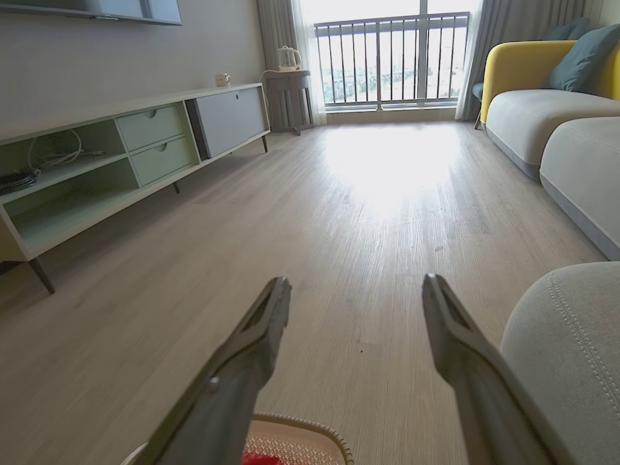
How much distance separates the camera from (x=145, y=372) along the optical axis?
2.729 feet

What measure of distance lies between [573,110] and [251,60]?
2669 millimetres

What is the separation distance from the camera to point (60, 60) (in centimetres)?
156.2

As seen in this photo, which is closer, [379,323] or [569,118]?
[379,323]

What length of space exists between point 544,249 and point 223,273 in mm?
1084

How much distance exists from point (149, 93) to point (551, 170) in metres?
2.124

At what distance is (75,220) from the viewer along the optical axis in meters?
1.278

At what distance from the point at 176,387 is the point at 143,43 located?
1.969 meters

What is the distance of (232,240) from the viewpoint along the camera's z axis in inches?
54.89

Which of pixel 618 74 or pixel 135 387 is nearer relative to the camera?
pixel 135 387

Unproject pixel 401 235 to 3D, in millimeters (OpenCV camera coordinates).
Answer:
(350, 12, 1245)

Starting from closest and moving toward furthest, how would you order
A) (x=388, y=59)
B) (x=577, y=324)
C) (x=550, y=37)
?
1. (x=577, y=324)
2. (x=550, y=37)
3. (x=388, y=59)

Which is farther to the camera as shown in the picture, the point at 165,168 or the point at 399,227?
the point at 165,168

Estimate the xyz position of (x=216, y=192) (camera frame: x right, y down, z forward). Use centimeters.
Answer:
(-52.0, -22.7, 196.4)

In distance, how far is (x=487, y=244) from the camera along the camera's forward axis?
43.40 inches

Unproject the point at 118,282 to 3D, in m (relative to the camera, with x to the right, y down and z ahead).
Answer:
(-0.655, 0.171, 1.232)

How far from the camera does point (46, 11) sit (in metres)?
1.444

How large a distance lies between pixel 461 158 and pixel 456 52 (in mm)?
1836

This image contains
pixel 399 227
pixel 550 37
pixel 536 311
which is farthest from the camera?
pixel 550 37

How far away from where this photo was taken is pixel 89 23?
1685mm

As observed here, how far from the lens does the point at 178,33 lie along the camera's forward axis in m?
2.242

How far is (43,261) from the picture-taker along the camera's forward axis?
146.2cm

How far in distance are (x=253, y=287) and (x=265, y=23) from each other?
307.6 centimetres
